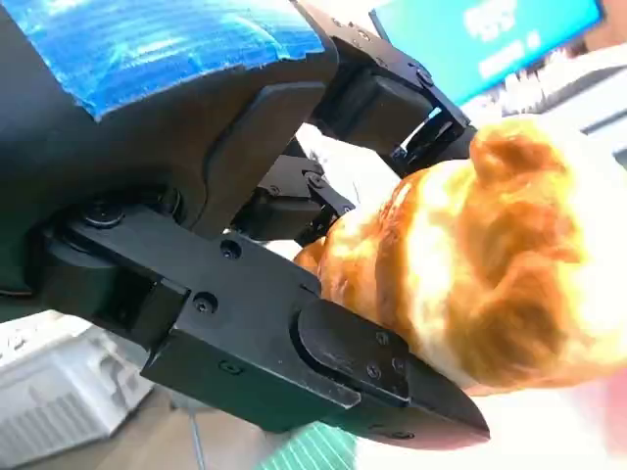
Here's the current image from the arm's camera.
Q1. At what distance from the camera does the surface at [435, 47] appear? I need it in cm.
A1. Roughly 95.7 cm.

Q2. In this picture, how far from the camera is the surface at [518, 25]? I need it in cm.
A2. Its depth is about 94.2 cm.

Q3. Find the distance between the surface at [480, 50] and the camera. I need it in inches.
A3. Its depth is about 37.7 in.

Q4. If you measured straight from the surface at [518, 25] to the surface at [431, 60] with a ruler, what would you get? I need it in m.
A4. Best guess: 0.225 m.

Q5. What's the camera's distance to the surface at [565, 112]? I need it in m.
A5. Looks like 0.787 m.

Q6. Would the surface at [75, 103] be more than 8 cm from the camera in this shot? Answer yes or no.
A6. no

